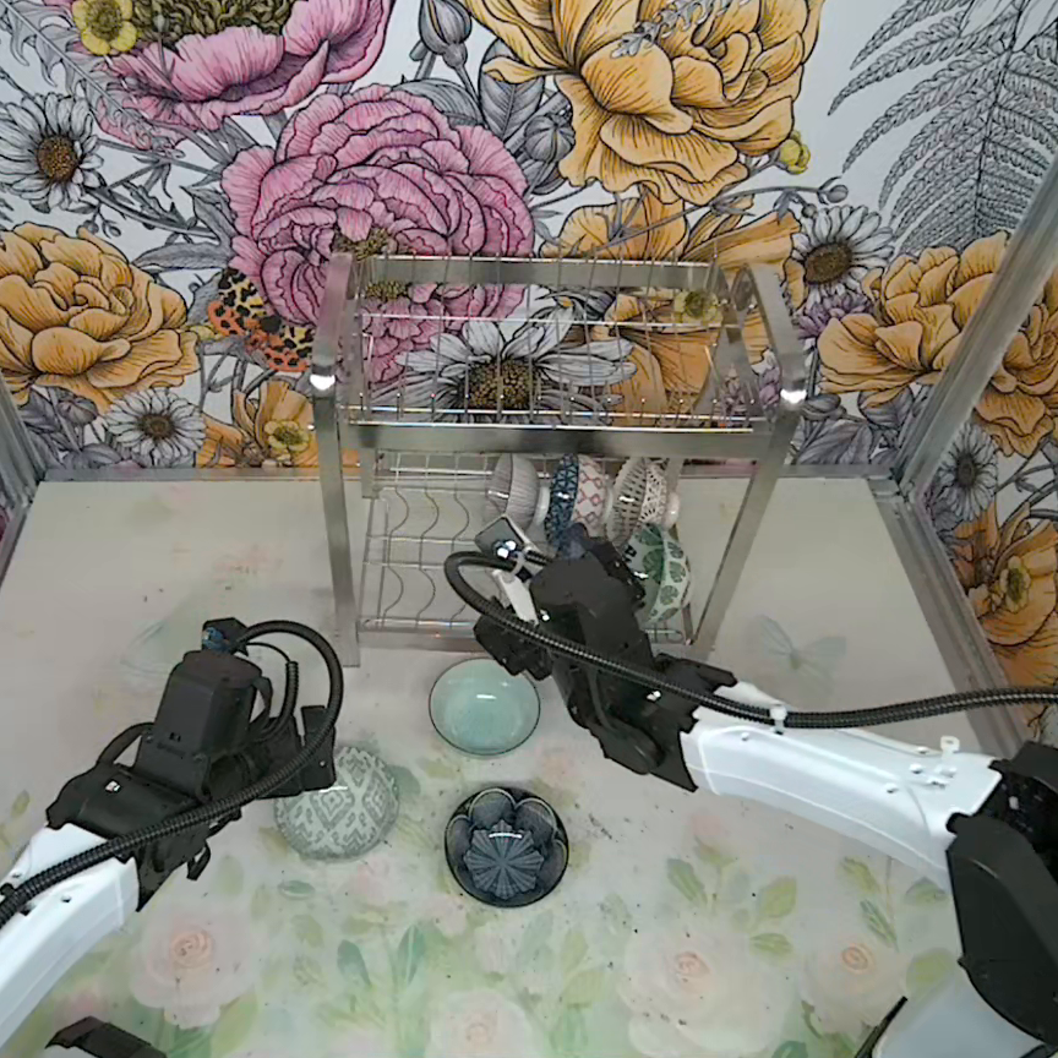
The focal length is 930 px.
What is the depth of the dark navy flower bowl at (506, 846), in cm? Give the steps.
Edges: (462, 802), (550, 889)
Real size ≈ 11.3 cm
Size in pixels = √((550 - 462)² + (889 - 802)²) = 124 px
Depth = focal length × real size / size in pixels = 930 × 11.3 / 124 = 84.8 cm
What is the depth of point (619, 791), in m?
0.955
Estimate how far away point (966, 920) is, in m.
0.474
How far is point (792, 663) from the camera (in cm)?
105.6
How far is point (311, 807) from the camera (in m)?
0.916
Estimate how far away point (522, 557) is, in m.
0.717
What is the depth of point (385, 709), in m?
1.003
